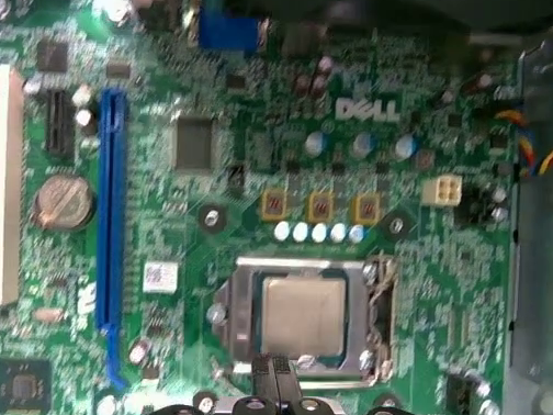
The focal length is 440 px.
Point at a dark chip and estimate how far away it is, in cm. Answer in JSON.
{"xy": [194, 145], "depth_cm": 17.4}
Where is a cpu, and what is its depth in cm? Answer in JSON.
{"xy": [304, 312], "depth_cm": 17.2}
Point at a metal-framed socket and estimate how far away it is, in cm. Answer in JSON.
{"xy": [301, 266], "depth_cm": 17.3}
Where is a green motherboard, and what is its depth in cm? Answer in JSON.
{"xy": [430, 296], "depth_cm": 18.1}
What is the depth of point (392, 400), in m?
0.18
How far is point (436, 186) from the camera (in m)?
0.17
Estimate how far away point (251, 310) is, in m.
0.17
